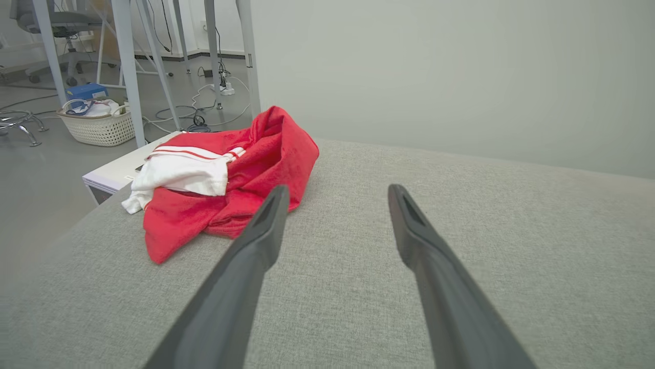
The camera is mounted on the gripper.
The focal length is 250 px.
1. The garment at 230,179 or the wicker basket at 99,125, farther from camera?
the wicker basket
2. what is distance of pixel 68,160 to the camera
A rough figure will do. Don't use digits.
one hundred three centimetres
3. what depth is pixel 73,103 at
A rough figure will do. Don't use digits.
one hundred eleven centimetres
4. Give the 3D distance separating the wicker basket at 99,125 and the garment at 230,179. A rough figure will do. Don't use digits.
one hundred twenty centimetres
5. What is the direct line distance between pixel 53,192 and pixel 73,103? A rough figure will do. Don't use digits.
fifty-one centimetres
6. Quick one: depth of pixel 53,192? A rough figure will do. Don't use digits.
eighty-five centimetres
